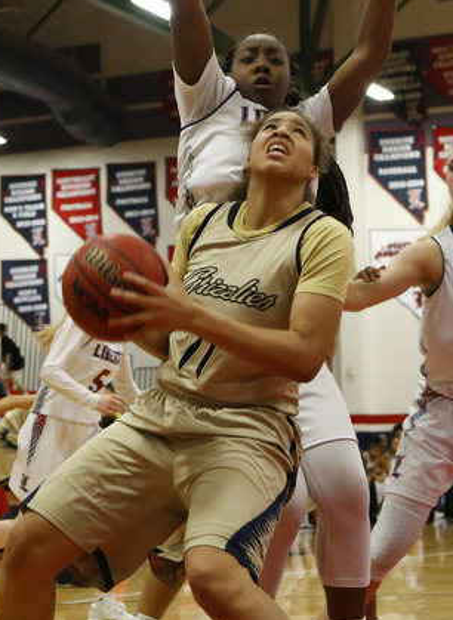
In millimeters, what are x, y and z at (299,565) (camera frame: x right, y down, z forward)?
(555, 1942, 9206)

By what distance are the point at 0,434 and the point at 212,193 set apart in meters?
5.57

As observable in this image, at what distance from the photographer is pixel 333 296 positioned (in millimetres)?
2991

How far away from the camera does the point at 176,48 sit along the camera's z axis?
11.6ft

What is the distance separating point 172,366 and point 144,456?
0.27 meters

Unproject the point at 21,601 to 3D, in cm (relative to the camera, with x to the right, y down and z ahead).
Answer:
(-51, 72, 301)

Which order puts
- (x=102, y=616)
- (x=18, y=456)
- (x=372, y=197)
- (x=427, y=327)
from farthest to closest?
(x=372, y=197), (x=18, y=456), (x=102, y=616), (x=427, y=327)

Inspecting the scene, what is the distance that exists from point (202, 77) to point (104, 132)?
1755 cm

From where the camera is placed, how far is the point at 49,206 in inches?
869

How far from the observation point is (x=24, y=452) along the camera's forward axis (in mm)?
6856

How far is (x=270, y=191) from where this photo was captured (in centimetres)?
328

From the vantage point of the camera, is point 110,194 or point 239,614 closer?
point 239,614

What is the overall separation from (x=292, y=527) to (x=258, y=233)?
92 cm

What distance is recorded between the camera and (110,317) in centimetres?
267

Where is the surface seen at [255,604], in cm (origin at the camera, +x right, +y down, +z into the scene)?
(7, 67, 274)

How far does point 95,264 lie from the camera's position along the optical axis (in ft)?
8.92

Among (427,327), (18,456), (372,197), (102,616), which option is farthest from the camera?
(372,197)

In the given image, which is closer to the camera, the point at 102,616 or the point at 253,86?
the point at 253,86

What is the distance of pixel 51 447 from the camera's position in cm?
674

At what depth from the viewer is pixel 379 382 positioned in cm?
1930

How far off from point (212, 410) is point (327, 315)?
1.27 ft

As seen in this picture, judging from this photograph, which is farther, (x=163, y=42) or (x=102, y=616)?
(x=163, y=42)

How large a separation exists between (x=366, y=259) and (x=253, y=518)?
16851 mm
